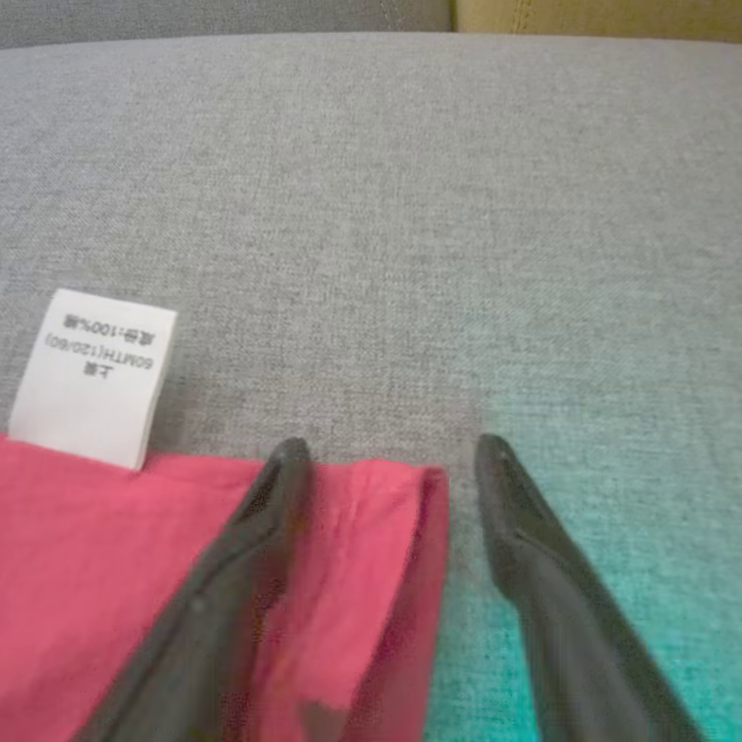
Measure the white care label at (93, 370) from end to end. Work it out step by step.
True size ≈ 3.1 cm
Endpoints: (73, 452), (111, 299)
Size in the image = √((111 - 73)² + (452 - 299)²) = 158 px
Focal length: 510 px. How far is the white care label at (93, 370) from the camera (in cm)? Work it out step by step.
Distance from the camera = focal length × true size / size in the image = 510 × 3.1 / 158 = 10.0 cm
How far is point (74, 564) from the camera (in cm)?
9.1
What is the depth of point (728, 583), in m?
0.092
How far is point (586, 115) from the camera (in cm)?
15.7
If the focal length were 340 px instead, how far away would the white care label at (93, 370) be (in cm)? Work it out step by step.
Distance from the camera = focal length × true size / size in the image = 340 × 3.1 / 158 = 6.7 cm
